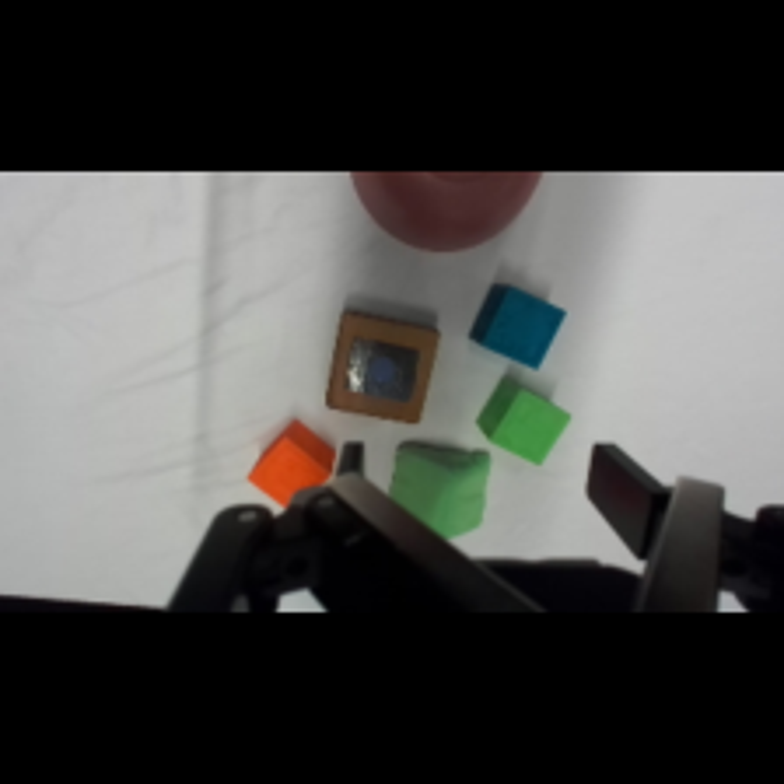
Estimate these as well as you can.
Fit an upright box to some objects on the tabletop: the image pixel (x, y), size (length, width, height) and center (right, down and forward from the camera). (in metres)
1. blue cube: [516, 323]; [0.064, 0.057, 0.043]; [0.111, -0.062, 0.389] m
2. bright green cube: [516, 418]; [0.064, 0.056, 0.052]; [0.121, 0.025, 0.406] m
3. bright green cube: [446, 488]; [0.099, 0.086, 0.043]; [0.049, 0.100, 0.425] m

